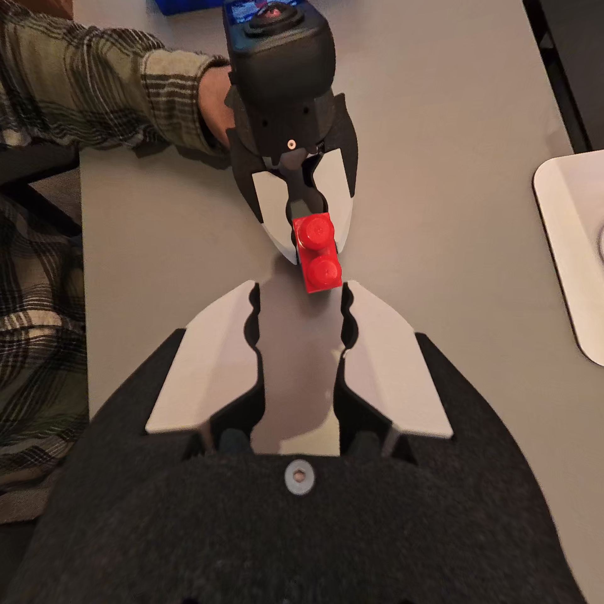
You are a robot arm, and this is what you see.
Estimate the distance from the camera to the white rounded board at pixel 572,245. A rough figure will do.
265 millimetres
Work out whether the red block at pixel 318,254 or the spot at pixel 125,222 is the more distant one.
the spot at pixel 125,222
Which one is more distant from the lens: the spot at pixel 577,349 or the spot at pixel 494,9?
the spot at pixel 494,9
Between the red block at pixel 318,254 and the spot at pixel 505,416, what's the distance? A rough figure will do.
246 millimetres
Is the spot at pixel 505,416 set back farther from the camera than the spot at pixel 542,515? Return a boolean.
true
How far into the scene is the spot at pixel 381,160, counting from the camera? A rough figure will do.
298 millimetres
Using depth, how far is the white rounded board at pixel 572,245 from the spot at pixel 494,9? A rough figure will do.
307 millimetres
